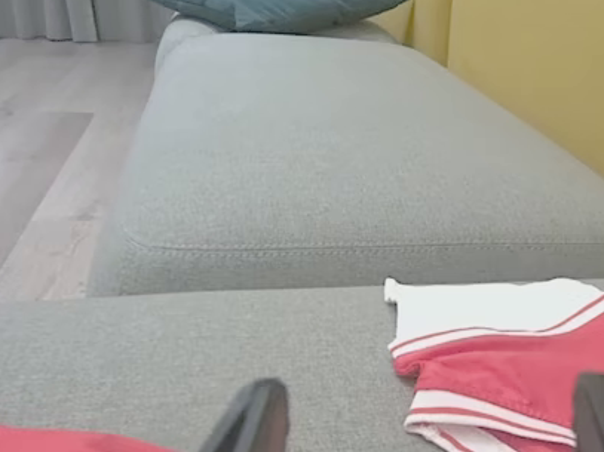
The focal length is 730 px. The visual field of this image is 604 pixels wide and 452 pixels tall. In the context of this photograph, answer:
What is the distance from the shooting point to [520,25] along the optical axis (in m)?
1.226

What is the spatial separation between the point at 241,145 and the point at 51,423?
19.94 inches

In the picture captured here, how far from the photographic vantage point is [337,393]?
348mm

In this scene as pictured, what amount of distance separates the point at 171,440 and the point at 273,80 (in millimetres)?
870

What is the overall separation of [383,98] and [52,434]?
86.6 cm

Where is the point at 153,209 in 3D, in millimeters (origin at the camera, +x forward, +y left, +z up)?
(699, 131, 12)

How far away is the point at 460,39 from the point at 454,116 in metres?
0.600

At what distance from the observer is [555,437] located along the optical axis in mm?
293

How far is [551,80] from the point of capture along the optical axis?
1.087 m

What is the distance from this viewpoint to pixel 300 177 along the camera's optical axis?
0.730m

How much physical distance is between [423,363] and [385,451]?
0.056 metres

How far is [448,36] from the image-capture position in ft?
5.400

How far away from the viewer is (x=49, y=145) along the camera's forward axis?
2.092 meters

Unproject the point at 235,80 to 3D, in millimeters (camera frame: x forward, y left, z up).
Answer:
(1127, 91, 207)

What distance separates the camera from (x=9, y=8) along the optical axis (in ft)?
11.837

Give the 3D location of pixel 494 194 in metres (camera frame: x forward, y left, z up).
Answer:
(0.716, -0.192, 0.032)

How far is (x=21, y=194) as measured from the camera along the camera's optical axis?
1734 mm

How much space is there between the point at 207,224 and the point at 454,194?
237mm
